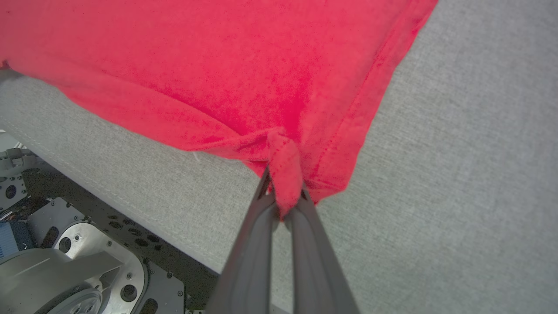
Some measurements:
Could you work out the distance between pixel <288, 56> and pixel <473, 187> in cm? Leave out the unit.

14.9

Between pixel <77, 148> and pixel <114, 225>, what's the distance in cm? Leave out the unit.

26.5

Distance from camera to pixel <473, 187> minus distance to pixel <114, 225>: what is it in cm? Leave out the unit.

-23.2

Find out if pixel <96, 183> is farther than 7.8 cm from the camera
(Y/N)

Y.

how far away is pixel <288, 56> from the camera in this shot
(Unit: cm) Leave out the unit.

14.5

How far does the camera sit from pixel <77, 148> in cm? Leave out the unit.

16.8

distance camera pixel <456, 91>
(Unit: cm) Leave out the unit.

14.1

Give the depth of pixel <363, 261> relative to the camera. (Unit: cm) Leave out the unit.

13.6

